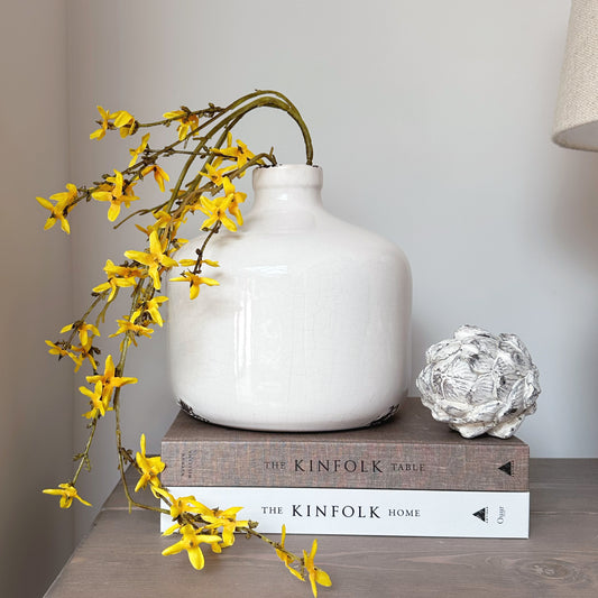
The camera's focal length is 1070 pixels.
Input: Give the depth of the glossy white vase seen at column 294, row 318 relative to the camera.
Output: About 83.4 centimeters from the camera.
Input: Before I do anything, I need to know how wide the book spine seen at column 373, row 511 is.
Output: Roughly 3.4 centimeters.
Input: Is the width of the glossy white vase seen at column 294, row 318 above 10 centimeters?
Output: yes
